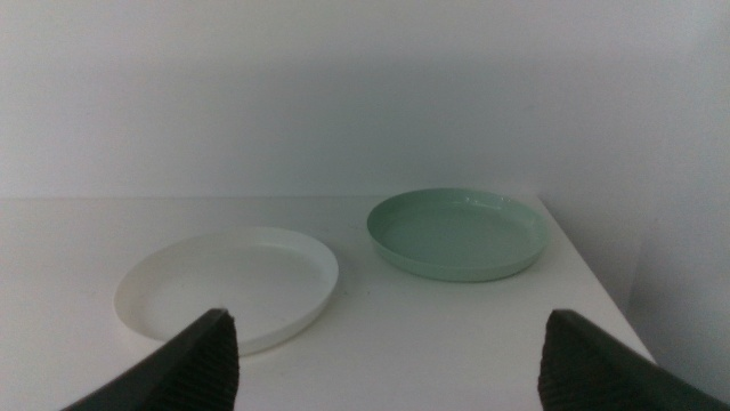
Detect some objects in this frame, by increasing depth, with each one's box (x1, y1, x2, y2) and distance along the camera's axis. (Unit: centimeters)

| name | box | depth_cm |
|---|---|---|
| white plate | [115, 227, 339, 355] | 47.7 |
| green plate | [367, 188, 548, 282] | 56.1 |

